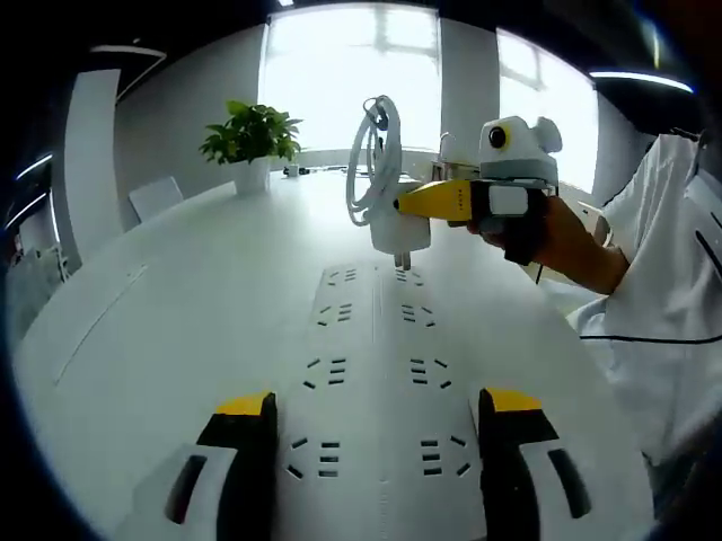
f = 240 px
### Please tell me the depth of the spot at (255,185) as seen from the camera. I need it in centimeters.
It's 71.3 centimeters away.

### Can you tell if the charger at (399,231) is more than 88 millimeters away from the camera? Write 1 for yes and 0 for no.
1

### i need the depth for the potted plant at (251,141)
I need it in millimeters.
Roughly 603 millimeters from the viewpoint.

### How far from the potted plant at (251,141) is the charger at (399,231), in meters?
Somewhere around 0.742 meters.

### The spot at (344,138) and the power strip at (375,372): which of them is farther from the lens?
My answer is the spot at (344,138).

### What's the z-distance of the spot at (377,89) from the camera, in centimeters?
That's 169.3 centimeters.

